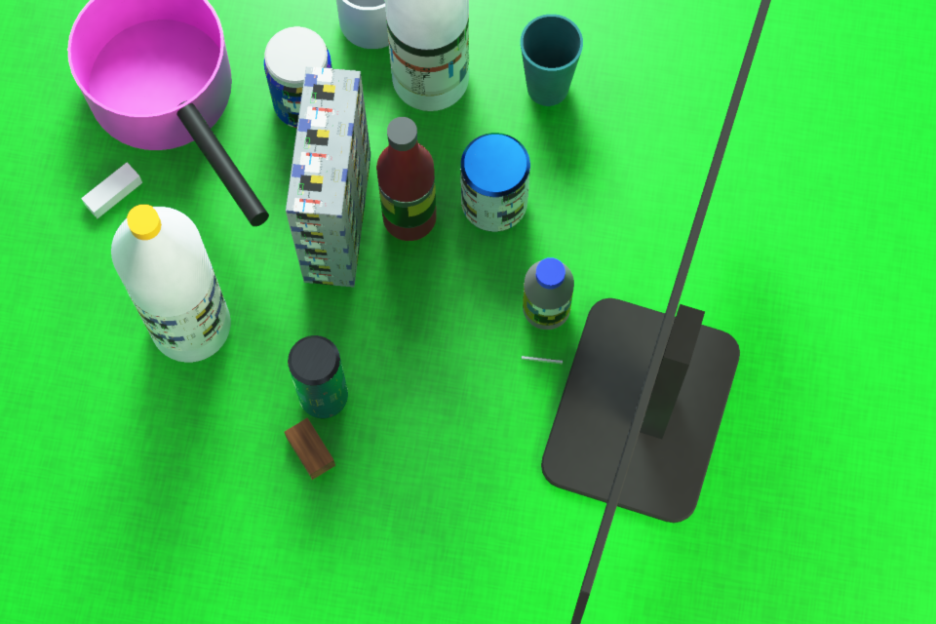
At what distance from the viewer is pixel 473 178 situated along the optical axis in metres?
2.00

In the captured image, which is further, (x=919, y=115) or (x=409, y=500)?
(x=919, y=115)

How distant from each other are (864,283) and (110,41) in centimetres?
89.3

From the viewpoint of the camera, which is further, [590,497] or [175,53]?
[175,53]

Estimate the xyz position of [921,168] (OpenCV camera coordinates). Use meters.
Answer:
(0.508, -0.161, 2.122)

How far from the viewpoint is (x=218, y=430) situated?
202.8 cm

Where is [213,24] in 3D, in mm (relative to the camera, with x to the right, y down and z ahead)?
(-285, -321, 2121)

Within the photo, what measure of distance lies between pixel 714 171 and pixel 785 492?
1.708ft

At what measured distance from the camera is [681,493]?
1.99 m

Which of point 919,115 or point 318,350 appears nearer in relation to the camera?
point 318,350

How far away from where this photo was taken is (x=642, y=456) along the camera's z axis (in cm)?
200.7

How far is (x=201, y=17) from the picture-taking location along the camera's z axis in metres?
2.14

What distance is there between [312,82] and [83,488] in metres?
0.50

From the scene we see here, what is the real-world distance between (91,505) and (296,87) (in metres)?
0.50

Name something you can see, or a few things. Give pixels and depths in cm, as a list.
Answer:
- can [318, 376]: 190.7 cm
- cup [550, 51]: 212.4 cm

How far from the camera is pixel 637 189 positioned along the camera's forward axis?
83.27 inches

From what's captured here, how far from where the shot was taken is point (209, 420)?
6.665 feet

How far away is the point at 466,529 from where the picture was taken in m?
1.99
